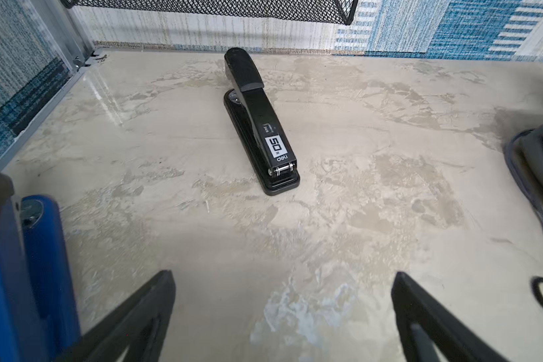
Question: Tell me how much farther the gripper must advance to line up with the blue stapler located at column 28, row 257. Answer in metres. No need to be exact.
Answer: 0.04

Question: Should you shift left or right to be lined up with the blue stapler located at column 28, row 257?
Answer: left

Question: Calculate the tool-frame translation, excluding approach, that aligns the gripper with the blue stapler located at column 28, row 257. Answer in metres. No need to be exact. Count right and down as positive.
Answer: [-0.17, 0.03]

